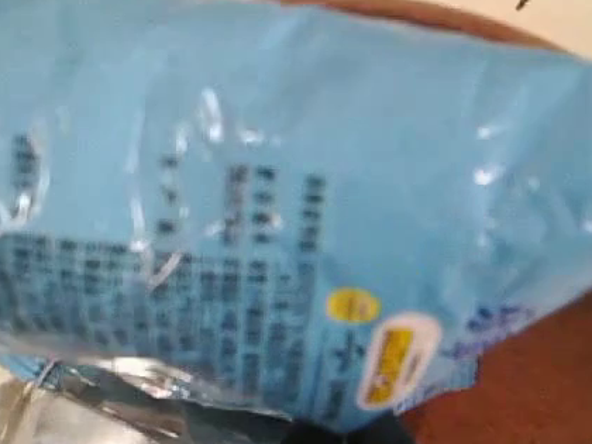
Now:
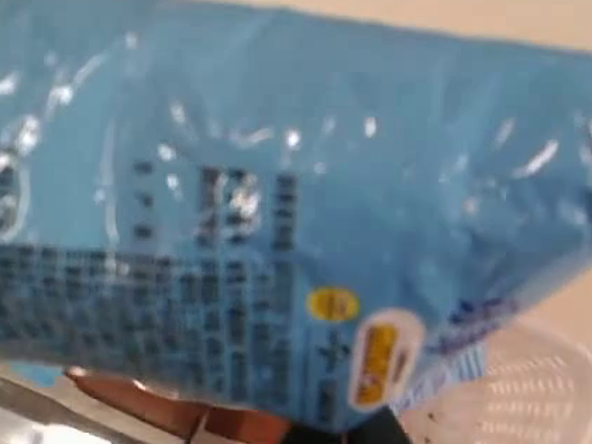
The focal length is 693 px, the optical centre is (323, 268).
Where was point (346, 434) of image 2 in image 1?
on the gripper
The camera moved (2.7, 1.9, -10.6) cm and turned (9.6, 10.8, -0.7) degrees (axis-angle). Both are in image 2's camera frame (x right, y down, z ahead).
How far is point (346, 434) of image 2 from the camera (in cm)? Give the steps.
In image 1: it moves with the camera, so can't triangulate
Depth by eye ≈ 10.1 cm
